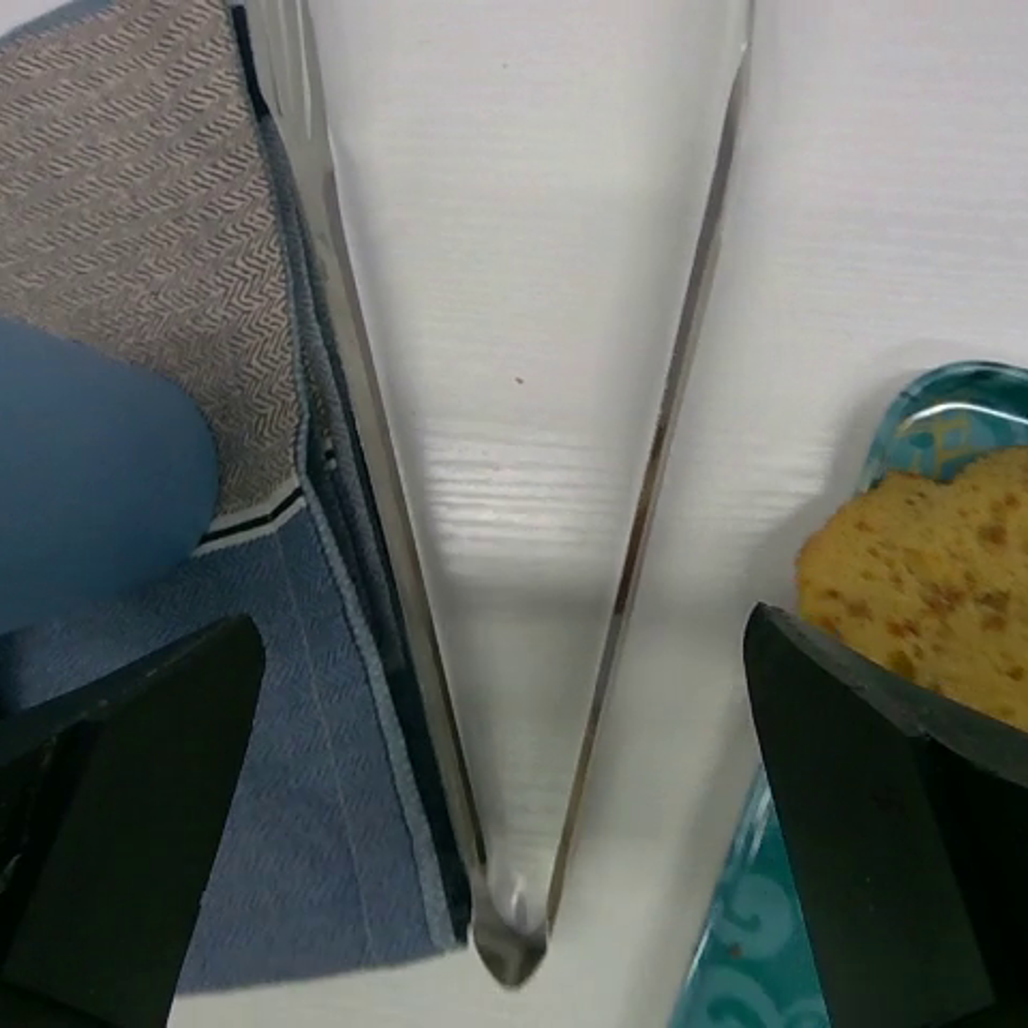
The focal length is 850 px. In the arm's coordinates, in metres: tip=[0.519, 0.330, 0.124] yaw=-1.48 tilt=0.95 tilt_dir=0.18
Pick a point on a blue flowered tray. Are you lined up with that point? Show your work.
Blue flowered tray: at (752, 975)
Where the gripper would land if it went straight down: (550, 613)
Error right in the image ≈ 0.051 m
Error up in the image ≈ -0.094 m
Image right, in the arm's axes = (cos(yaw), sin(yaw)) = (cos(-1.48), sin(-1.48)) = (0.091, -0.996)
Image up, in the arm's axes = (-sin(yaw), cos(yaw)) = (0.996, 0.091)
Move = error right × image right + error up × image up = 0.051 × (0.091, -0.996) + (-0.094) × (0.996, 0.091) = (-0.089, -0.059) m
New position = tip + move = (0.519, 0.330) + (-0.089, -0.059) = (0.430, 0.271) m
Distance to move = √((-0.089)² + (-0.059)²) = 0.107 m
Lined up (within 0.02 m)? 0.107 ≥ 0.02, so no
